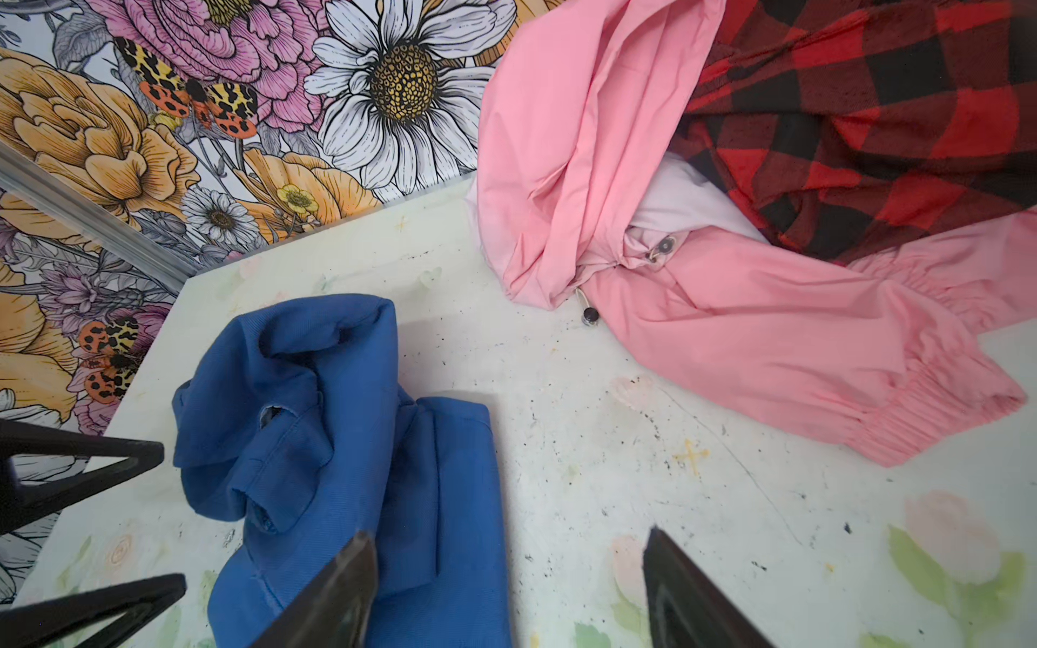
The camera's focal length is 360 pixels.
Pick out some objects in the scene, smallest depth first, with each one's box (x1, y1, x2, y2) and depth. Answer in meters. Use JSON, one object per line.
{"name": "pink jacket", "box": [477, 0, 1037, 465], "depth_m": 0.210}
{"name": "red black plaid shirt", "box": [670, 0, 1037, 263], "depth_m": 0.254}
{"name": "blue folded cloth", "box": [173, 295, 511, 648], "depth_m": 0.275}

